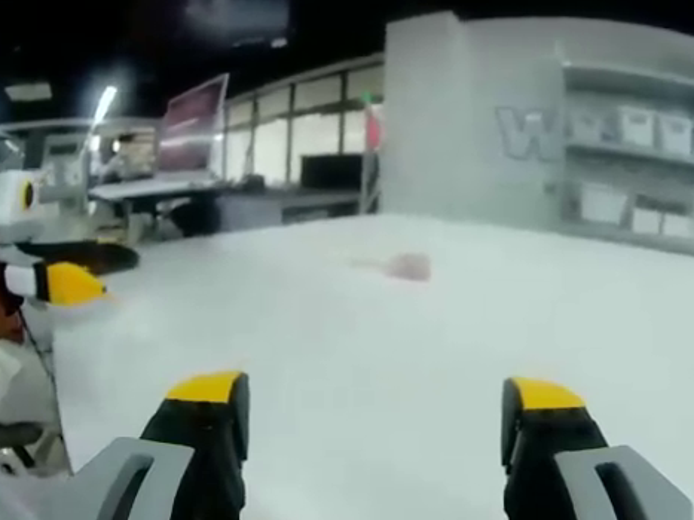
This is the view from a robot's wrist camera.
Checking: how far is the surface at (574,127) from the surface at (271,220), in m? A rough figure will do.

around 2.6 m

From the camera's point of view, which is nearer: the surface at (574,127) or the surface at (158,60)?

the surface at (158,60)

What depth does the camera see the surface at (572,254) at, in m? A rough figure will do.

around 0.7 m

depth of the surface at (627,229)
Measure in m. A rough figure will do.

around 1.9 m

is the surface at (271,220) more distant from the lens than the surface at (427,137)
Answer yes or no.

no

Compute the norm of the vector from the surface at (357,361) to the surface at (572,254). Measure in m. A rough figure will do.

around 0.7 m

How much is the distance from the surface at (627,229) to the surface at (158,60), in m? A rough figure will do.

around 3.2 m

